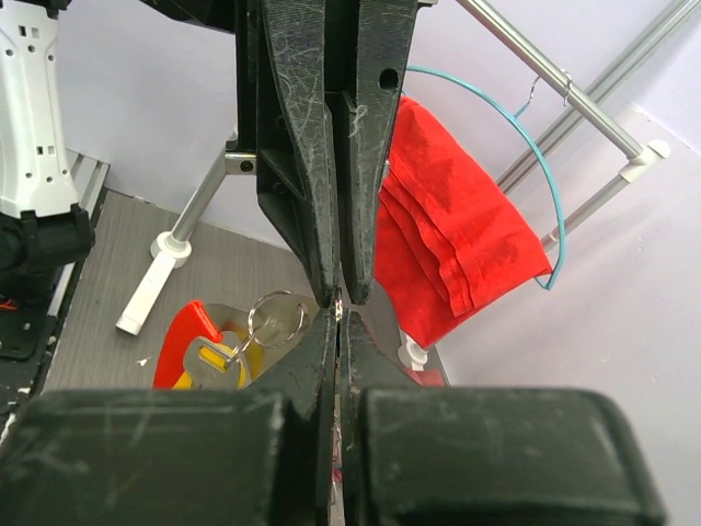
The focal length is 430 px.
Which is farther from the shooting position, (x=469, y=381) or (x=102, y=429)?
(x=469, y=381)

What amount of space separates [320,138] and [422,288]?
0.557m

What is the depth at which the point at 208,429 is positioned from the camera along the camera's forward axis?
33mm

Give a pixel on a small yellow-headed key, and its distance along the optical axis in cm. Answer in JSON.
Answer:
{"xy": [227, 356], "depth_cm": 15.1}

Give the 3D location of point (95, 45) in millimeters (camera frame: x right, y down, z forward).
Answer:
(-366, -327, 626)

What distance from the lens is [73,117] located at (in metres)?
0.695

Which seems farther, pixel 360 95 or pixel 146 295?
pixel 146 295

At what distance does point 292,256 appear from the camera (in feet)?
2.936

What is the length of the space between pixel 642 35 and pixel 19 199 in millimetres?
959

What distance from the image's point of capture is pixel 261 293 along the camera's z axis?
0.770 meters

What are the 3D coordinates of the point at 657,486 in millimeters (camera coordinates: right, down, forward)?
(429, 299, 584)

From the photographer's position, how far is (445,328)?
689mm

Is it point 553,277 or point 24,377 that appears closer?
point 24,377

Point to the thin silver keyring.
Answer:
(276,318)

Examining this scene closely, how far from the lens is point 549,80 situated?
0.534 m

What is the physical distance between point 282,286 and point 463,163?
39.7 centimetres

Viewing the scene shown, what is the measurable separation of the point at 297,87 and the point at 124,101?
0.673m

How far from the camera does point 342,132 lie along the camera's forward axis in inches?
6.50

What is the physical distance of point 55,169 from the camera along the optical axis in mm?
434
